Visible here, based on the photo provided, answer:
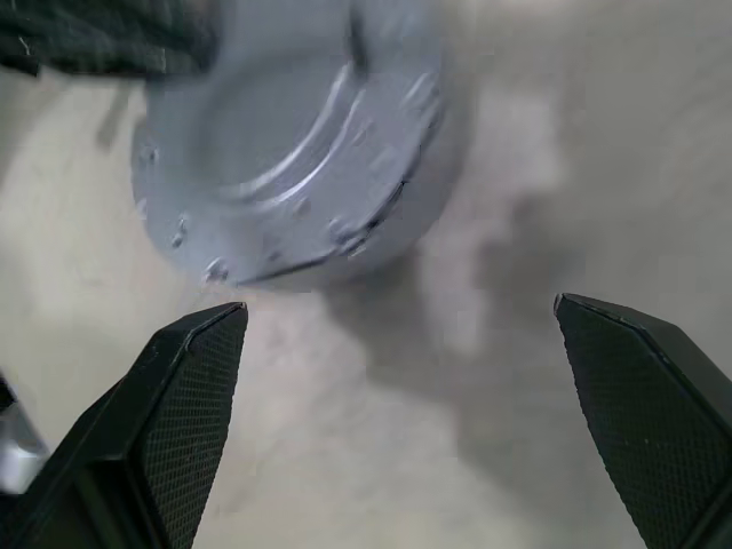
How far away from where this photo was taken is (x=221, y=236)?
124mm

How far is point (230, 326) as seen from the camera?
9.1 cm

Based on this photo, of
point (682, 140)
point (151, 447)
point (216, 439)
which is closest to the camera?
point (151, 447)

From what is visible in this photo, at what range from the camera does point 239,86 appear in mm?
122

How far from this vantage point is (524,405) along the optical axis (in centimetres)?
11.7

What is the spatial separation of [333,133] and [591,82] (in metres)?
0.069

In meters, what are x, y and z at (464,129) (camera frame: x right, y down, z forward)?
(0.030, -0.040, 0.128)

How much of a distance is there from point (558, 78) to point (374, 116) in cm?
5.3

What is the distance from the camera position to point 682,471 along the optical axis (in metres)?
0.061

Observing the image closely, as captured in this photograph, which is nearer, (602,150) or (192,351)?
(192,351)

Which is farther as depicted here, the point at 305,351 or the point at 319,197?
the point at 305,351

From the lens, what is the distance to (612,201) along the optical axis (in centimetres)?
11.4

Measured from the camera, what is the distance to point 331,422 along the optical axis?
0.139 meters

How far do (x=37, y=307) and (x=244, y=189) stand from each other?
13.4cm

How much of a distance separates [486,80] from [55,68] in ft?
0.380

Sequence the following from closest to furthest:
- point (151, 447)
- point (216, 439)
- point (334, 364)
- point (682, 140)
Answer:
point (151, 447) → point (216, 439) → point (682, 140) → point (334, 364)

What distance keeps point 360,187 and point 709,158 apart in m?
0.083

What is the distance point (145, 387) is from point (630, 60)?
13.2cm

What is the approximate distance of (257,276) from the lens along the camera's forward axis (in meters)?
0.123

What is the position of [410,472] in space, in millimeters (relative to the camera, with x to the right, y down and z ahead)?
(15, 57, 129)

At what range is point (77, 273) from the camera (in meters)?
0.186

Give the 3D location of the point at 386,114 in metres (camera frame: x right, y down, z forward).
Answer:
(0.007, -0.038, 0.110)
